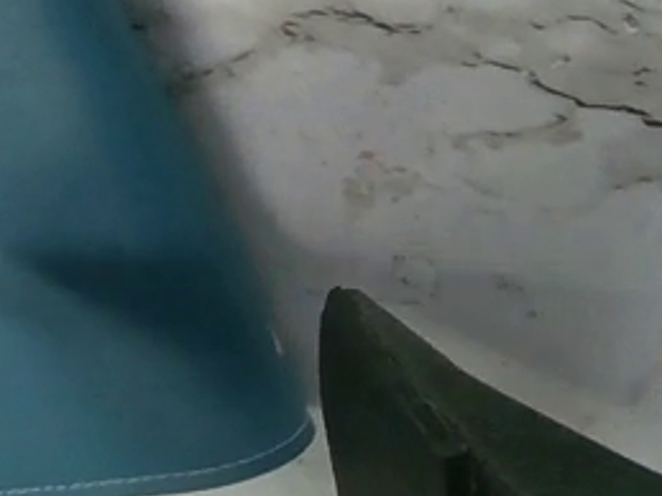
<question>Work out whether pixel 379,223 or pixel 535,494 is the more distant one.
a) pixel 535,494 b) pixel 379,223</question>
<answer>b) pixel 379,223</answer>
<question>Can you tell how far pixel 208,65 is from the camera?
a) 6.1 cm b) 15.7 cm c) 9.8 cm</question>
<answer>b) 15.7 cm</answer>
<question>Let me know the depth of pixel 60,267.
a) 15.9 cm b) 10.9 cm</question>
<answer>a) 15.9 cm</answer>
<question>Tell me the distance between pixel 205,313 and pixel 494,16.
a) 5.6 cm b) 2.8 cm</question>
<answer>a) 5.6 cm</answer>
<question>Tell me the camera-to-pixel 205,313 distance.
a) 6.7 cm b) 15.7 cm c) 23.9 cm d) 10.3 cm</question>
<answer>b) 15.7 cm</answer>
